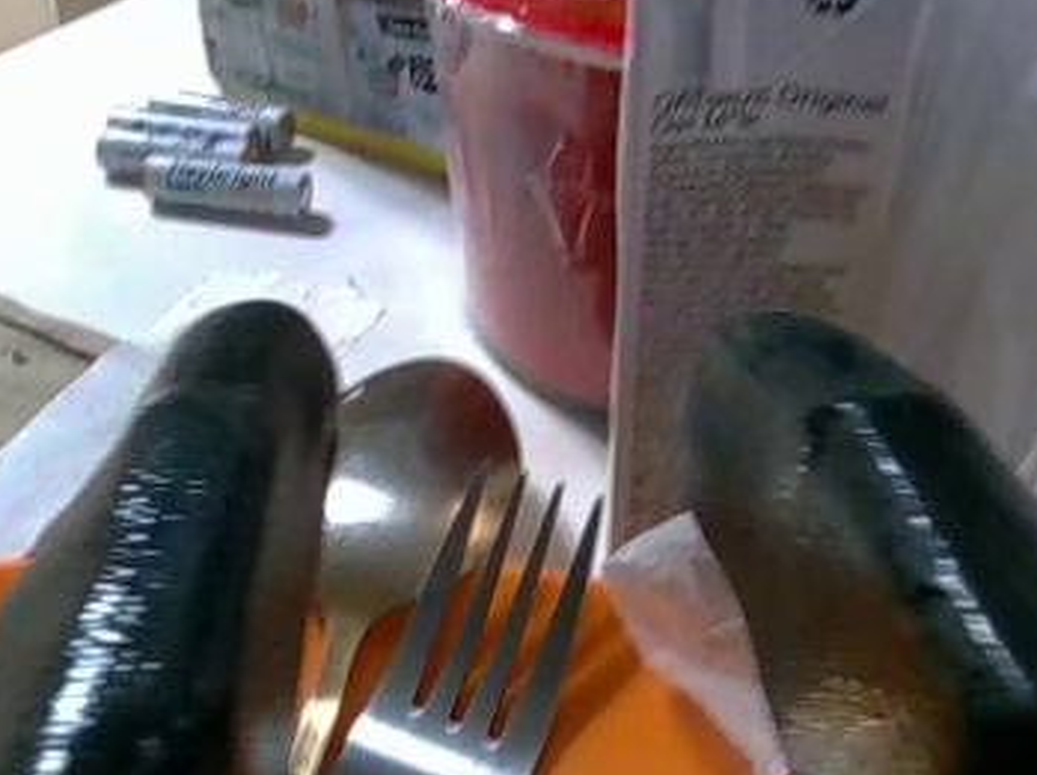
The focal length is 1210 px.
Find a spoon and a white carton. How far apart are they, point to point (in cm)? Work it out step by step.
Spoon: pixel (420, 426), depth ≈ 21.8 cm
White carton: pixel (777, 10), depth ≈ 12.7 cm
Gap in the image plane ≈ 6.7 cm
Depth gap = 21.8 - 12.7 = 9.1 cm
Straight-line distance = √(gap in the image plane² + depth gap²) = √(6.7² + 9.1²) = 11.3 cm
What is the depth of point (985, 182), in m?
0.12
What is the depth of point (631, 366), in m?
0.16
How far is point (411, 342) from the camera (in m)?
0.27
